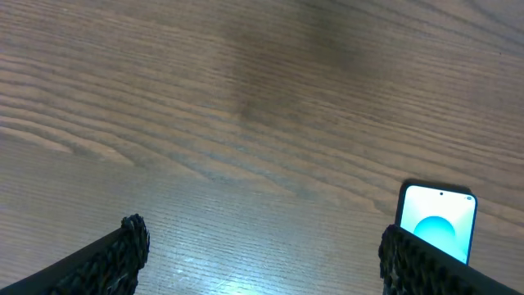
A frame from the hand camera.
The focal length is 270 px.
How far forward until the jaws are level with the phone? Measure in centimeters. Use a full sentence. The fingertips would draw level with the phone after a forward move of 14.1 centimetres.
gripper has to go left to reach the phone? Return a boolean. false
